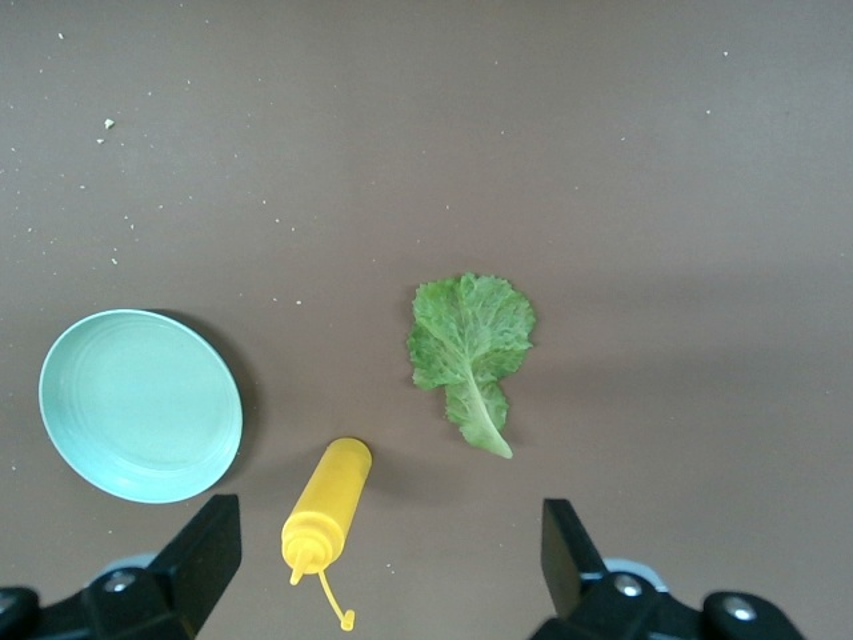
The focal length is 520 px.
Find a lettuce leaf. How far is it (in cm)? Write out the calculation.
Location: (467, 343)
Opposite edges: (454, 422), (480, 277)
Apparent size = √((480 - 454)² + (422 - 277)²) = 147 px
Physical size ≈ 13.8 cm
Distance = focal length · physical size / apparent size = 520 · 13.8 / 147 = 48.8 cm
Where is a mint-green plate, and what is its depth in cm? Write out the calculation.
Location: (137, 396)
Opposite edges: (65, 331), (215, 481)
Apparent size = √((215 - 65)² + (481 - 331)²) = 212 px
Physical size ≈ 19.8 cm
Distance = focal length · physical size / apparent size = 520 · 19.8 / 212 = 48.6 cm
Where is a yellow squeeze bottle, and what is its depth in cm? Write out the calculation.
Location: (315, 530)
Opposite edges: (283, 527), (347, 533)
Apparent size = √((347 - 283)² + (533 - 527)²) = 64 px
Physical size ≈ 4.7 cm
Distance = focal length · physical size / apparent size = 520 · 4.7 / 64 = 38.2 cm
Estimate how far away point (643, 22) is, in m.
0.41
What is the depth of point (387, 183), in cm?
45.3
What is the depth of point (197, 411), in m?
0.51
